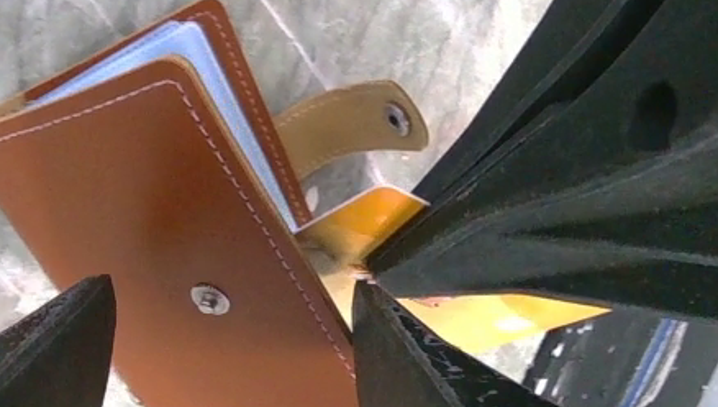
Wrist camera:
Q1. Quick one: depth of pixel 118,205?
A1. About 14.2 centimetres.

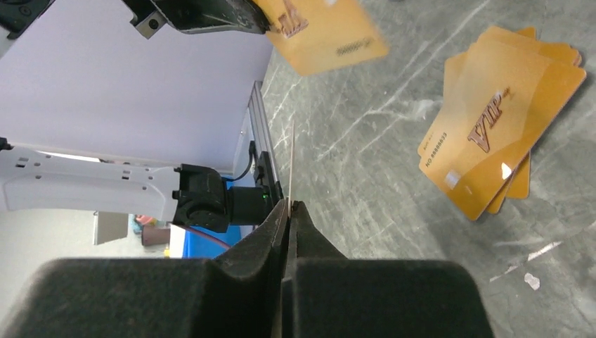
Q2. Quick one: depth of pixel 290,28?
A2. About 14.2 centimetres.

